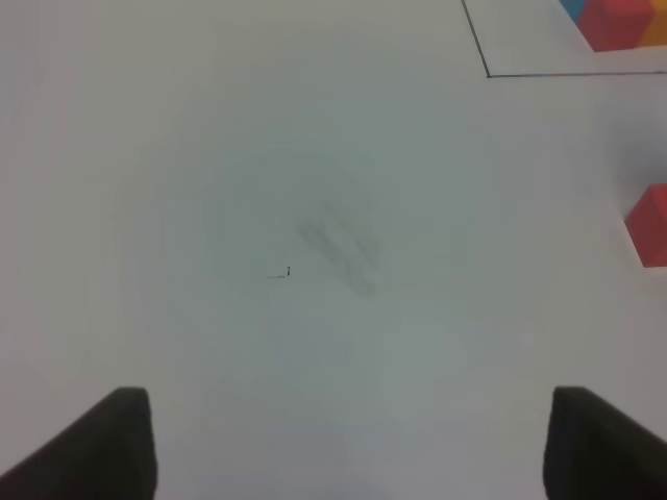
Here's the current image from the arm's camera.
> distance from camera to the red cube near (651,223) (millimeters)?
approx. 417mm
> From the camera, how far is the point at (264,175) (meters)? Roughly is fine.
approx. 0.44m
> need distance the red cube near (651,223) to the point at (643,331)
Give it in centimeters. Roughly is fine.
approx. 8cm
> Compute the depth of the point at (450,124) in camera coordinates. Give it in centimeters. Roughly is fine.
approx. 48cm
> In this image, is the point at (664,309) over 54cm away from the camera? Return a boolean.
false
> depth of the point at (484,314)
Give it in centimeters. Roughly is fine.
approx. 39cm
